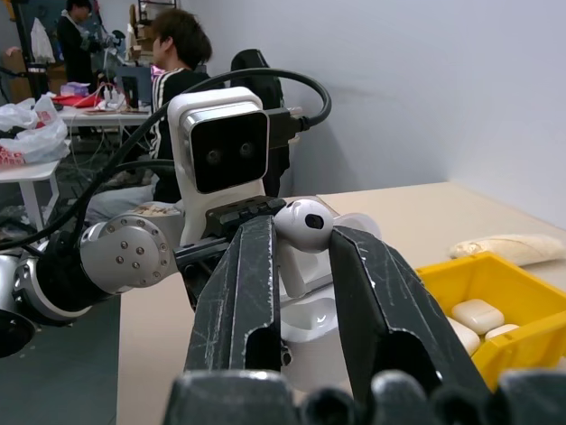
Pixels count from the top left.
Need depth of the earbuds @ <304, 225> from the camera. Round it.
0.10 m.

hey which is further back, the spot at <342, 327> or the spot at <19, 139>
The spot at <19, 139>.

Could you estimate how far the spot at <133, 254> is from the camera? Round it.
0.26 m.

